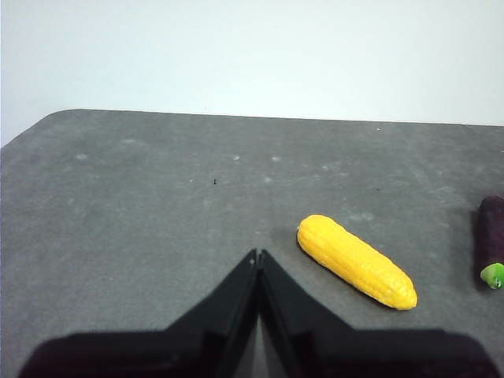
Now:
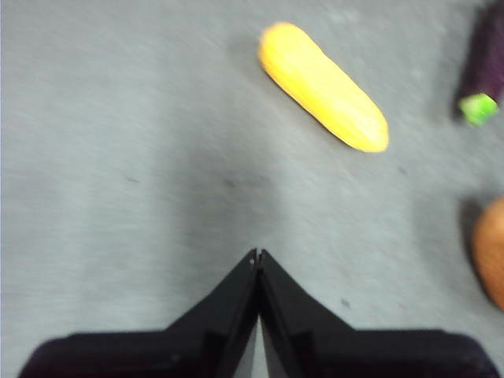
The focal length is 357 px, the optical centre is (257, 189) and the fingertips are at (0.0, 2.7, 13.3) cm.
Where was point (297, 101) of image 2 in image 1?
[331, 269]
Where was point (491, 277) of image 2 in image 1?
out of view
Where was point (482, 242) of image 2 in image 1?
out of view
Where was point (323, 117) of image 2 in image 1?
[355, 279]
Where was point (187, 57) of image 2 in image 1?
[239, 240]
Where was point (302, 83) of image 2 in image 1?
[334, 251]
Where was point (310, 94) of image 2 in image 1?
[341, 260]
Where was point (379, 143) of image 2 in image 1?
[409, 298]
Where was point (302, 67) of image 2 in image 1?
[332, 239]
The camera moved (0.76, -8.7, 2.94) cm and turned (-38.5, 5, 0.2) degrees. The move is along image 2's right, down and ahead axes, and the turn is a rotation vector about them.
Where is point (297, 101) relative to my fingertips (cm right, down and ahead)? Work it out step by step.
Same point in image 1: (331, 269)
Lens distortion: small
Without the rotation = (331, 269) rotated by (38.5, -5, -0.2) degrees = (302, 16)
Parallax in y = 16 − 101 = -85 px
Pixels from centre = 16 − 189 = -173 px
Depth = (focal length × move down − pixels from centre × move ahead) / parallax = (357 × (-8.7) − (-173) × 2.94) / (-85) = (-3105.9 − (-508.62)) / (-85) = -2597.28 / (-85) = 30.6 cm
Right of the camera = (x − centre x) × depth / focal length = (297 − 257) × 30.6 / 357 = 3.4 cm
Down from the camera = (y − centre y) × depth / focal length = (101 − 189) × 30.6 / 357 = -7.5 cm
Offset = (right, down, depth) − fingertips = (3.4, -7.5, 30.6) − (0.0, 2.7, 13.3) = (3.4, -10.2, 17.3) cm
Is that point where the fingertips would close? no
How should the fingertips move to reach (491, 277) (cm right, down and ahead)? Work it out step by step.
Same point in image 1: out of view, so can't triangulate
Depth by eye ≈ 26.1 cm
Right of the camera = (x − centre x) × depth / focal length = (491 − 257) × 26.1 / 357 = 17.1 cm
Down from the camera = (y − centre y) × depth / focal length = (277 − 189) × 26.1 / 357 = 6.4 cm
Offset = (right, down, depth) − fingertips = (17.1, 6.4, 26.1) − (0.0, 2.7, 13.3) = (17.1, 3.7, 12.8) cm
Is that point where the fingertips would close? no
